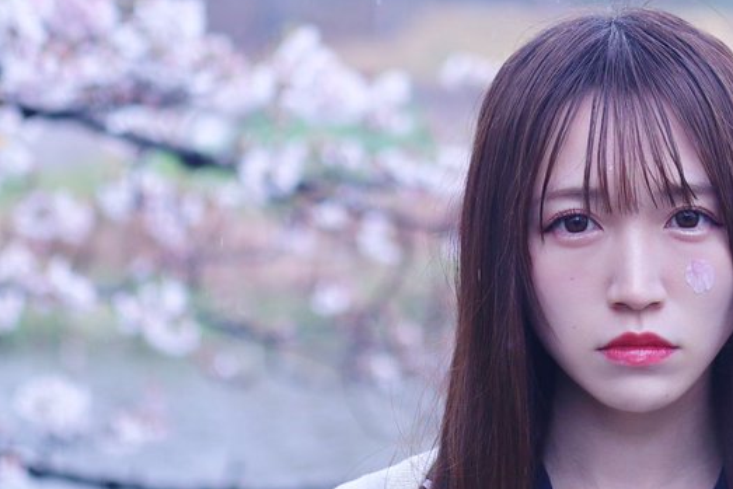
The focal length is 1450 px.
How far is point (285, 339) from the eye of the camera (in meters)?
3.81

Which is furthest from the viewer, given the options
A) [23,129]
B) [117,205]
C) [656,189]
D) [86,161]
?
[86,161]

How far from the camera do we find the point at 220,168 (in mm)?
2936

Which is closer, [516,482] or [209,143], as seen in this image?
[516,482]

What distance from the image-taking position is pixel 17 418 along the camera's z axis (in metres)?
5.89

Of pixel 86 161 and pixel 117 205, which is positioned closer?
pixel 117 205

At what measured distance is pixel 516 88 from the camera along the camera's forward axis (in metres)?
1.15

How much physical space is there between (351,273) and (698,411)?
5.21 meters

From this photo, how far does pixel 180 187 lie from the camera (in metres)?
4.11

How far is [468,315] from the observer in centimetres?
120

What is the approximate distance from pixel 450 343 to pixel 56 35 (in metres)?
1.91

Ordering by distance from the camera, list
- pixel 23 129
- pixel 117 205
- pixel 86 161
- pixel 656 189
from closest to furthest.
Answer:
pixel 656 189 → pixel 23 129 → pixel 117 205 → pixel 86 161

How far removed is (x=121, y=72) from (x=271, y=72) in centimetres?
40

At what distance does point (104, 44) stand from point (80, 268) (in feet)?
6.05

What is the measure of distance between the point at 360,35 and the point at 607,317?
719 cm

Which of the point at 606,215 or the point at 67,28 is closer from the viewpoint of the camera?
the point at 606,215

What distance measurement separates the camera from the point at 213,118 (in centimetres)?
332

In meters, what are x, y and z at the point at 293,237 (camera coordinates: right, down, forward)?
(-0.17, -0.02, 3.51)

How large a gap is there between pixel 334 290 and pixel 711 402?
3.31 metres

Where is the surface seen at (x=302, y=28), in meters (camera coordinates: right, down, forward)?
(-0.16, -0.52, 3.49)

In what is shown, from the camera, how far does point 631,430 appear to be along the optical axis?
1.21 metres

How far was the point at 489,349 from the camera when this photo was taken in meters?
1.19

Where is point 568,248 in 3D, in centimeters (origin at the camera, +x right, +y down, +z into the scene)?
(16, 0, 112)
